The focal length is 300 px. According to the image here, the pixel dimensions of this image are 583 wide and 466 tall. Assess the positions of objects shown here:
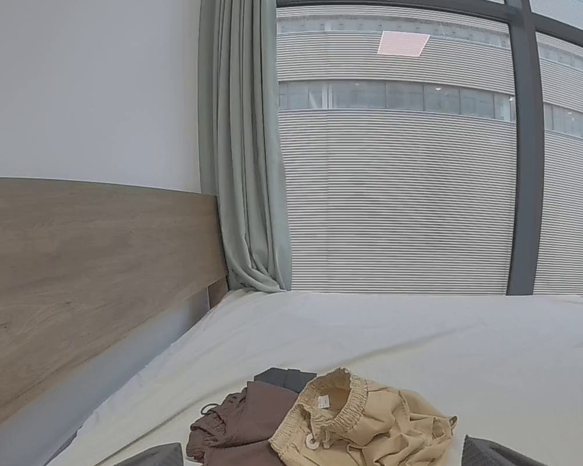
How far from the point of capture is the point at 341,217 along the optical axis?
155.9cm

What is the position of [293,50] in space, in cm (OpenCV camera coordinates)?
(-0.4, -97.7, 153.7)

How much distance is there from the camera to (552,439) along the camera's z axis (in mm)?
353

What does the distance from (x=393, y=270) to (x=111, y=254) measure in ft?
4.300

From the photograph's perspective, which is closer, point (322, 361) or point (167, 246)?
point (322, 361)

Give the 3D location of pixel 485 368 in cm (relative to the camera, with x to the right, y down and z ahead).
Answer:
(51.0, 33.9, 64.2)

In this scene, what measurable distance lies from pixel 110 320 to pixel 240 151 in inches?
37.59

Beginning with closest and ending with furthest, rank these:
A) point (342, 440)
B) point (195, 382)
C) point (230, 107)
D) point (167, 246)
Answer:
point (342, 440), point (195, 382), point (167, 246), point (230, 107)

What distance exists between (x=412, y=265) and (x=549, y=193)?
888 millimetres

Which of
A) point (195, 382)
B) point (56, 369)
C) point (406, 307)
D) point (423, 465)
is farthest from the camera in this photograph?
point (406, 307)

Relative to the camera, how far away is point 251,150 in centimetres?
141.9

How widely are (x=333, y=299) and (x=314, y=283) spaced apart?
0.259m

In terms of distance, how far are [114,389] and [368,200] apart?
4.438 ft

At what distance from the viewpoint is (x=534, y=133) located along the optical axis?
4.313ft

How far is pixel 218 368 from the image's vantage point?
711 mm

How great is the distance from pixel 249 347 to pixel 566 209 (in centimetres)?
179.6

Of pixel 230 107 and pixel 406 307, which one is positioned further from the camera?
pixel 230 107

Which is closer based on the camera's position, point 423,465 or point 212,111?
point 423,465

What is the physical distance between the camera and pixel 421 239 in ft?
5.008

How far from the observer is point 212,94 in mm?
1421

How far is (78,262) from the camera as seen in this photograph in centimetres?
59.6

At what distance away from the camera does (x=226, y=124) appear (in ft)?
4.587

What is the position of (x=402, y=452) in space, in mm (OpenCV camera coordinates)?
(153, 299, 328)
